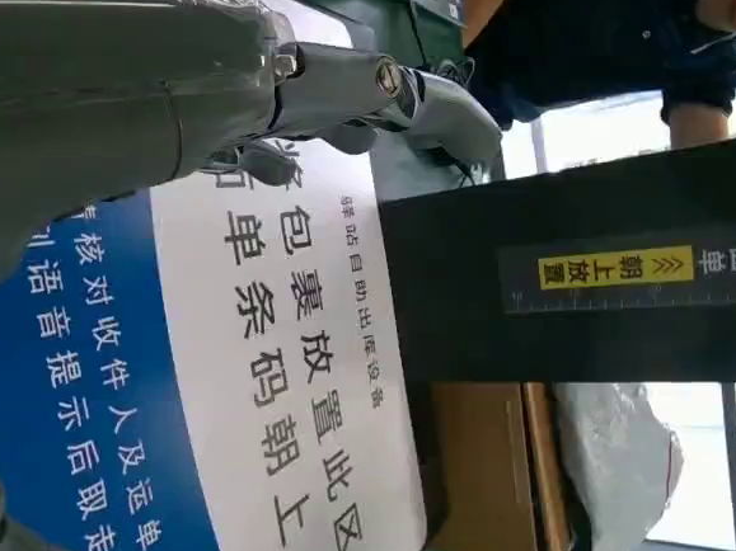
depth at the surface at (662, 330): 354 mm
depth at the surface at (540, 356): 399 mm
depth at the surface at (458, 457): 511 mm
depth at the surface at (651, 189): 345 mm
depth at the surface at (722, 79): 1035 mm
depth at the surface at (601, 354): 377 mm
